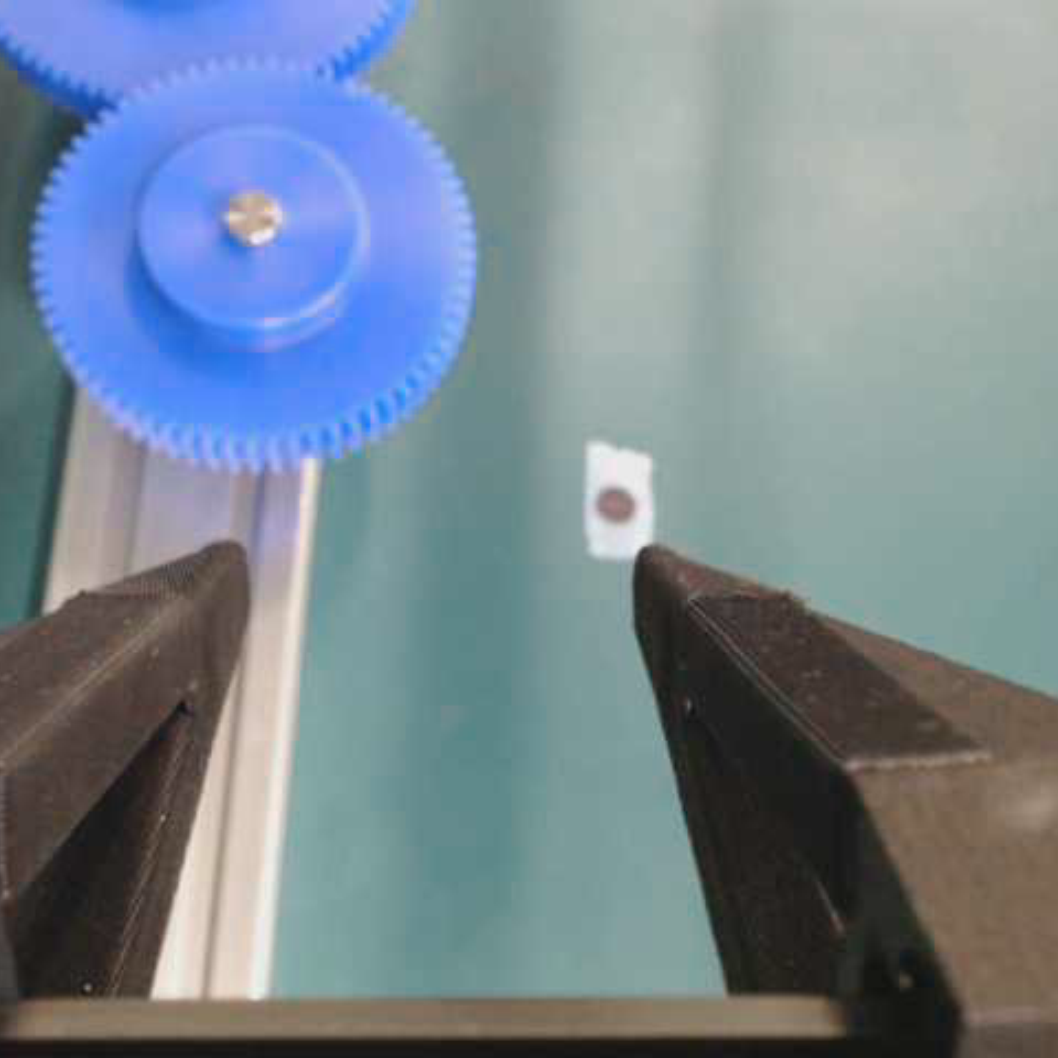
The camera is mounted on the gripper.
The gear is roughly 9.9 centimeters across.
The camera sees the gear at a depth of 30.7 centimeters.
